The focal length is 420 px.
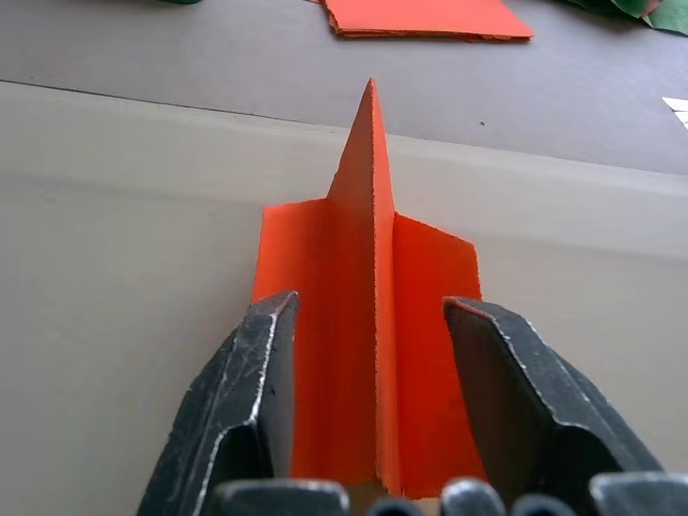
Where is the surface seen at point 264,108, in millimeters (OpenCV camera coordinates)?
(-39, -73, 207)

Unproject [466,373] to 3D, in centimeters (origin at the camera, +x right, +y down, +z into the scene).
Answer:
(2.5, 2.5, 8.7)

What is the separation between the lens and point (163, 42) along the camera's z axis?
0.748 feet

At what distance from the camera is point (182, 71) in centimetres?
21.4

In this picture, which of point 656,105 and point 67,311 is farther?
point 656,105

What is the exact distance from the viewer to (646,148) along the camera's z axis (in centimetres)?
25.0

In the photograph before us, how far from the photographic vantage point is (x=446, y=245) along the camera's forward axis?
4.92 inches

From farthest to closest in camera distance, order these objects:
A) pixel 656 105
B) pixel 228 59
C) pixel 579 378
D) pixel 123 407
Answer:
1. pixel 656 105
2. pixel 228 59
3. pixel 123 407
4. pixel 579 378

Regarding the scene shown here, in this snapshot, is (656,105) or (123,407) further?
(656,105)

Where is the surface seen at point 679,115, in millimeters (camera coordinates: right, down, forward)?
(230, -96, 284)

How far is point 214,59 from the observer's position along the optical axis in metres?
0.225

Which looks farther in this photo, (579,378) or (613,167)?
(613,167)

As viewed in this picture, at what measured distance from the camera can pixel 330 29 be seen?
0.266 metres

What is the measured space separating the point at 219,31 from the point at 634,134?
26.0cm

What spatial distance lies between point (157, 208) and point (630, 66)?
350 millimetres

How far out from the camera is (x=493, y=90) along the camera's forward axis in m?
0.257

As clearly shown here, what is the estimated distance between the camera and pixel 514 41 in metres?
0.303

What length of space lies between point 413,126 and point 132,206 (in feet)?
0.462

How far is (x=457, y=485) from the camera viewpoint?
54mm

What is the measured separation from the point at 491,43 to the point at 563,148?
4.32 inches

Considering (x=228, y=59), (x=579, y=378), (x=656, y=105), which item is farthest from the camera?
(x=656, y=105)

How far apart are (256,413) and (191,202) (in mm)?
120

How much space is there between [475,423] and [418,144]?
15.7 centimetres
